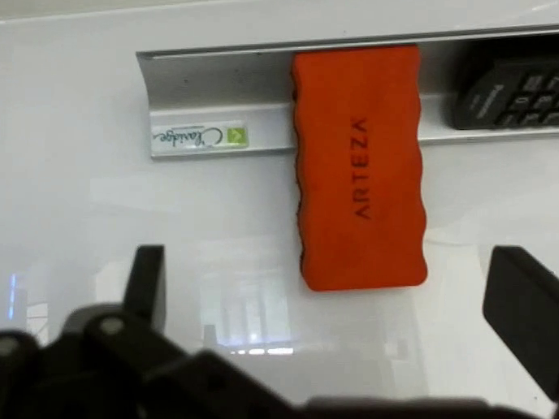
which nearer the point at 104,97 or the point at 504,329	The point at 504,329.
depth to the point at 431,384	30 centimetres.
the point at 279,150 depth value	31 centimetres.
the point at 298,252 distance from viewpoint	31 centimetres.
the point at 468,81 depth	29 centimetres.
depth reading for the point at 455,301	31 centimetres.
